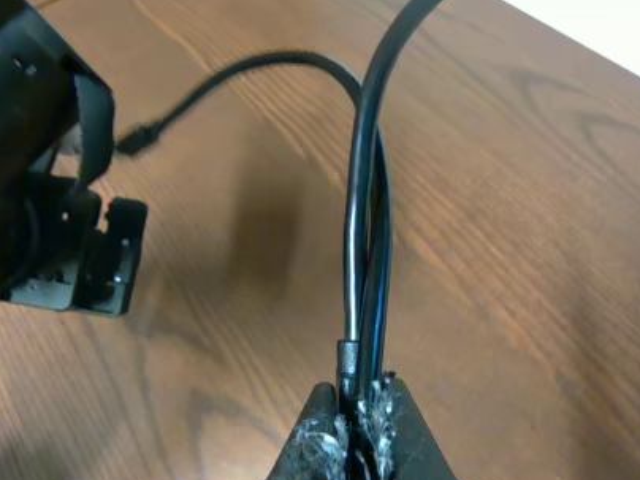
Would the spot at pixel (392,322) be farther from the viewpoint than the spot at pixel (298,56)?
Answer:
No
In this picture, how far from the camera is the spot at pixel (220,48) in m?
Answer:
0.626
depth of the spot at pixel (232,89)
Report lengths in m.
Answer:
0.587
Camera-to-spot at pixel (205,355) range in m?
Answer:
0.421
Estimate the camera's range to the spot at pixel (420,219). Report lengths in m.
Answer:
0.473
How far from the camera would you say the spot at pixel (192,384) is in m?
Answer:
0.409
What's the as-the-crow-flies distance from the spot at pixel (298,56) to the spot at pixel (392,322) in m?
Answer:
0.348
